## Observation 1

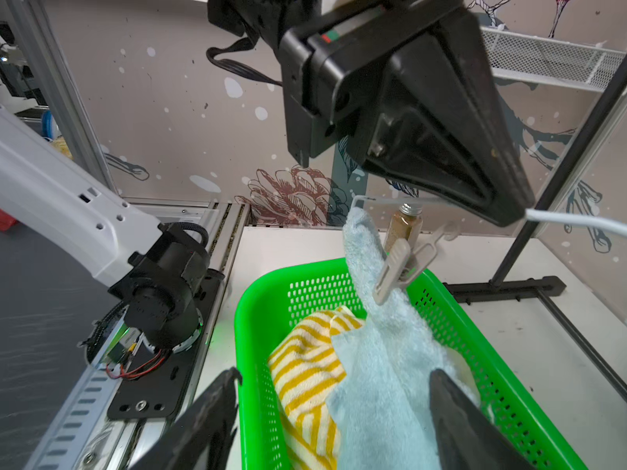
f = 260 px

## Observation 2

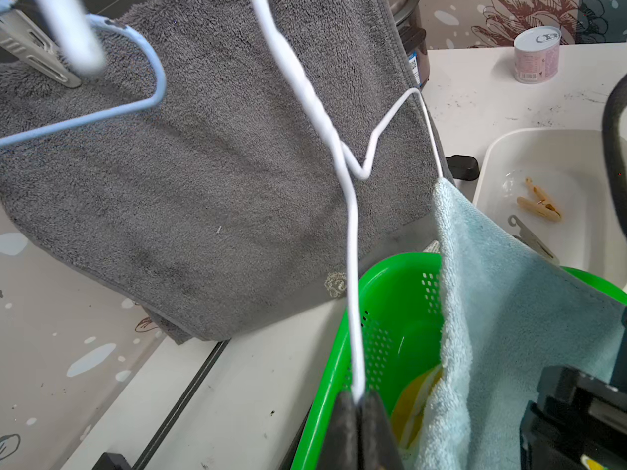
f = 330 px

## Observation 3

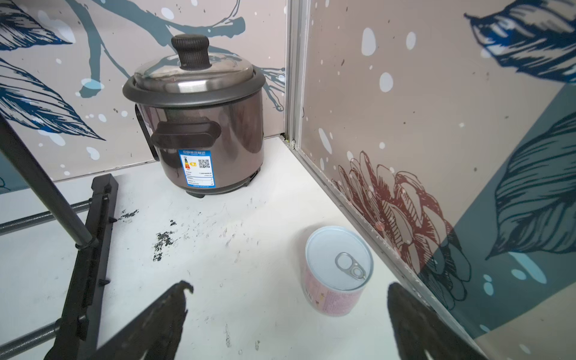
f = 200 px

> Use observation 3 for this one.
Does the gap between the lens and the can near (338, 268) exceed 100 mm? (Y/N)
Y
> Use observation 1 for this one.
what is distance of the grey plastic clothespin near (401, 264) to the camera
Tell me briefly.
Looks like 182 mm.
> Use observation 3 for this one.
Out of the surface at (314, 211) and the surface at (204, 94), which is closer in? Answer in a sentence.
The surface at (204, 94) is closest.
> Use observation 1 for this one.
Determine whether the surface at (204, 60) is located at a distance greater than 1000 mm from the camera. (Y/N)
N
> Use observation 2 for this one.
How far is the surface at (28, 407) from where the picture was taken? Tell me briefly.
549 mm, roughly.
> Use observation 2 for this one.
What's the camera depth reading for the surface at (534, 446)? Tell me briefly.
Somewhere near 130 mm.
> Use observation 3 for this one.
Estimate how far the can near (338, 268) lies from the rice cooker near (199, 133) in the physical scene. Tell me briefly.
Approximately 226 mm.
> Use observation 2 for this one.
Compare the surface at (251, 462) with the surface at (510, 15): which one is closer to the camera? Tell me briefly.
the surface at (251, 462)
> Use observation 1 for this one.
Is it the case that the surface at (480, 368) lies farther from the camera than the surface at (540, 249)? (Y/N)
N
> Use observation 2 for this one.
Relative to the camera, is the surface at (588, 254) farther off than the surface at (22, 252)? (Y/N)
N
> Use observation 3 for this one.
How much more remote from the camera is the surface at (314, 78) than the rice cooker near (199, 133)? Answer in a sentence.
It's 181 mm deeper.
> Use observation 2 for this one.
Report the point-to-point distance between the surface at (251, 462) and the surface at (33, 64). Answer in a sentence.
My estimate is 421 mm.
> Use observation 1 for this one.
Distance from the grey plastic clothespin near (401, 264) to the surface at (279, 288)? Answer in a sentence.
It comes to 202 mm.
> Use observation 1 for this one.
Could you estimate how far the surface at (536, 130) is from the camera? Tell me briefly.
Depth: 536 mm.
